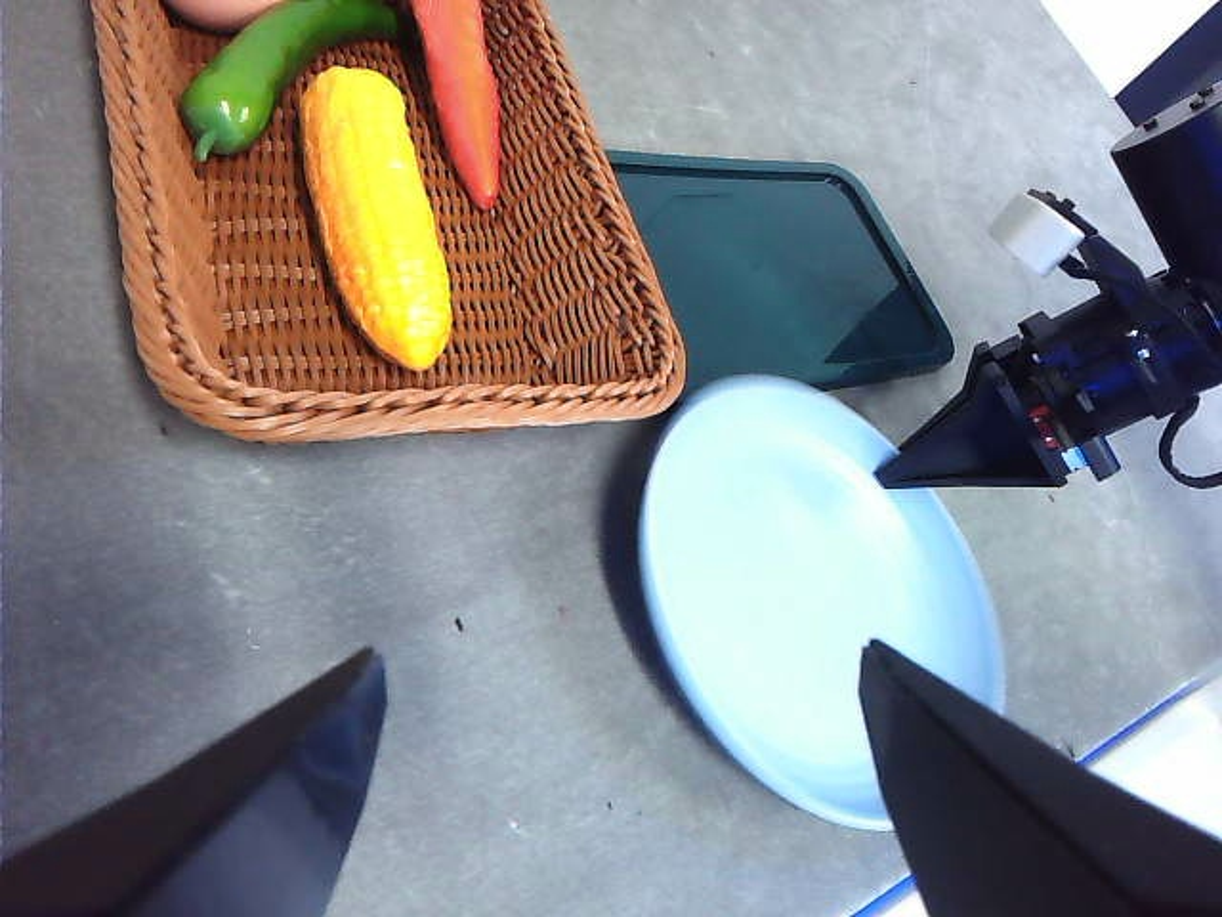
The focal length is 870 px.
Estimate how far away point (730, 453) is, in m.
0.43
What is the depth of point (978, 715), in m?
0.10
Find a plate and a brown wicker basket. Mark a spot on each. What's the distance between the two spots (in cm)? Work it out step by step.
Plate: pixel (802, 593), depth ≈ 40.7 cm
Brown wicker basket: pixel (210, 392), depth ≈ 25.6 cm
Gap in the image plane ≈ 22.1 cm
Depth gap = 40.7 - 25.6 = 15.1 cm
Straight-line distance = sqrt(gap in the image plane^2 + depth gap^2) = sqrt(22.1^2 + 15.1^2) = 26.8 cm
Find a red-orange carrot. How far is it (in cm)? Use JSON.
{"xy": [459, 94], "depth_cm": 40.5}
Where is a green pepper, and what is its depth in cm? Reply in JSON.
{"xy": [268, 60], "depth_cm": 36.2}
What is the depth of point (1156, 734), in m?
0.48
